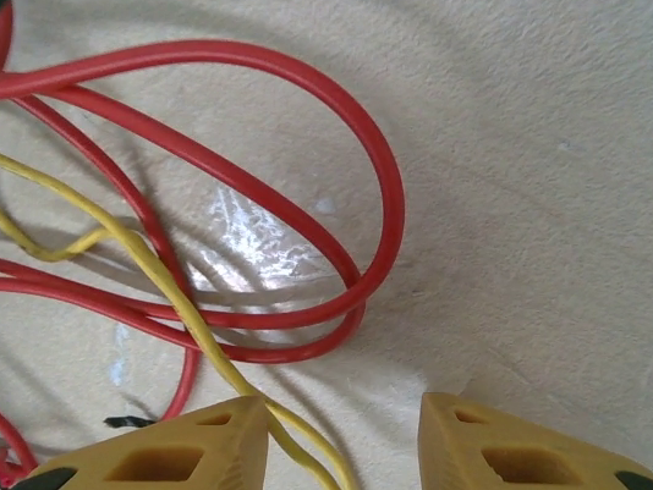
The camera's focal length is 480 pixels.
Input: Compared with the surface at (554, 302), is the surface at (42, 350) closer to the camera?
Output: No.
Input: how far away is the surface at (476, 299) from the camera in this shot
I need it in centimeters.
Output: About 9.0 cm.
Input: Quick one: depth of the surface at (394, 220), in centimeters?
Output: About 8.6 cm.
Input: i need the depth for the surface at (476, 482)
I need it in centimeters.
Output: About 6.1 cm.
